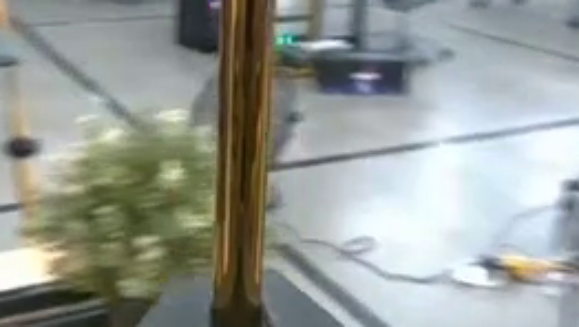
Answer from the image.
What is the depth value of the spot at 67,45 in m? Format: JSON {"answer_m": 5.11}
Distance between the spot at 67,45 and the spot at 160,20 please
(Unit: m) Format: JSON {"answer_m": 1.08}
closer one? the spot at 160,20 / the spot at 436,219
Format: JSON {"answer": "spot at 436,219"}
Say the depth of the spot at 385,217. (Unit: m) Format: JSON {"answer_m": 2.93}
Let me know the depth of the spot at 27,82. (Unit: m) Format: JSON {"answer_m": 4.34}
